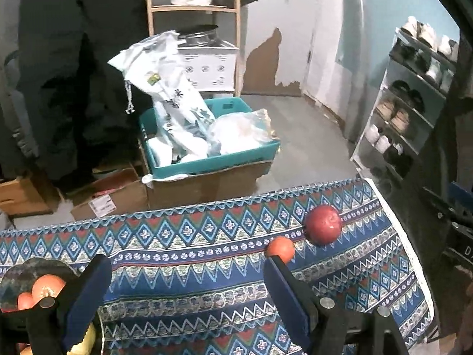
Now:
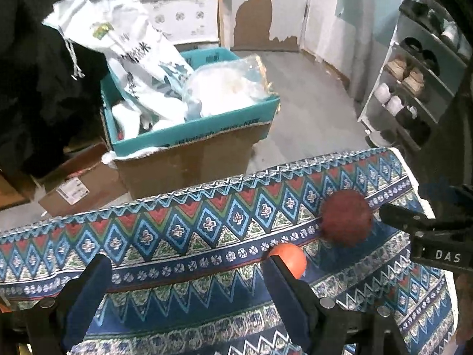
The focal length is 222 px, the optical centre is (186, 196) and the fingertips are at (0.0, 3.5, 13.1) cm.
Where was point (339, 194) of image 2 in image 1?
[319, 210]
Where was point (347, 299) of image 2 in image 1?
[327, 282]
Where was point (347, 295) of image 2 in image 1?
[327, 279]
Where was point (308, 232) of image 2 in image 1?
[296, 235]
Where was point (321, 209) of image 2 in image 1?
[305, 220]
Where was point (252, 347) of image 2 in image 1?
[239, 315]
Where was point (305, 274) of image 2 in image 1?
[294, 261]
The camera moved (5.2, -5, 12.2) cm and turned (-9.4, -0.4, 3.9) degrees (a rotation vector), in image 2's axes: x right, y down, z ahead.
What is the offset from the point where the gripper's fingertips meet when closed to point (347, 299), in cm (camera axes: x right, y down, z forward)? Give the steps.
Match in image 1: (327, 282)
Lens distortion: too large to triangulate
Estimated depth ~ 20.3 cm
Right of the camera ~ 20.4 cm
Down from the camera ~ 13.1 cm
Offset = (right, down, depth) - fingertips = (20.4, 13.1, 20.3) - (0.0, 3.5, 13.1) = (20.4, 9.6, 7.2) cm
Between the fingers? no
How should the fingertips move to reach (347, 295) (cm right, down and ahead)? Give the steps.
Match in image 1: (327, 279)
Lens distortion: too large to triangulate
Estimated depth ~ 20.6 cm
Right of the camera ~ 20.6 cm
Down from the camera ~ 12.6 cm
Offset = (right, down, depth) - fingertips = (20.6, 12.6, 20.6) - (0.0, 3.5, 13.1) = (20.6, 9.1, 7.5) cm
Between the fingers? no
